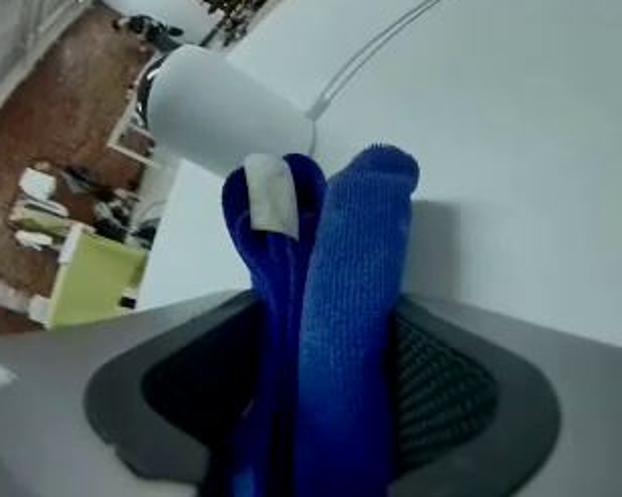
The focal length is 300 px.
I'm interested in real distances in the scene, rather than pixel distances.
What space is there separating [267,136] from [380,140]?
2.93 inches

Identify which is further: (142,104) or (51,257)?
(51,257)

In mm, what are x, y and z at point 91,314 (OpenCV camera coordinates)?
(-1275, 459, 1687)

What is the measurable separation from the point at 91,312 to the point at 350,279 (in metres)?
2.101

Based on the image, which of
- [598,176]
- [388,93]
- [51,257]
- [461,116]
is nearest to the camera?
[598,176]

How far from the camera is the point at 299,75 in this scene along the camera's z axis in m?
0.245

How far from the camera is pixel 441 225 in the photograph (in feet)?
0.385

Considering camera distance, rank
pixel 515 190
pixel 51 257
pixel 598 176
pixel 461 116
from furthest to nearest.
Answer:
pixel 51 257, pixel 461 116, pixel 515 190, pixel 598 176

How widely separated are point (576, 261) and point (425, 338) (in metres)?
0.053

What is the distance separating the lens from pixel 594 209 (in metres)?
0.076

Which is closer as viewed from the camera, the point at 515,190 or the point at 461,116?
the point at 515,190

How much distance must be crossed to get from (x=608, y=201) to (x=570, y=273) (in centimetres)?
2.6

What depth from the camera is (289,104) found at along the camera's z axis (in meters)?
0.197

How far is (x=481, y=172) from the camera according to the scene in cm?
10.7

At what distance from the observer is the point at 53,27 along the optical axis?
3206 mm

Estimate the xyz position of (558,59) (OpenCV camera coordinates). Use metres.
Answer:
(0.102, -0.068, 0.085)

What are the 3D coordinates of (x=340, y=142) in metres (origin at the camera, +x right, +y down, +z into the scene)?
(0.018, -0.063, 0.177)

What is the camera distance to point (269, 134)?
0.184 m

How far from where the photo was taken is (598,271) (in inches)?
2.88

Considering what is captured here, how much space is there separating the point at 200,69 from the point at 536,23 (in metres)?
0.182

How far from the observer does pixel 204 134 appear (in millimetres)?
168

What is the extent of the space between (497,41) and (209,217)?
0.886ft
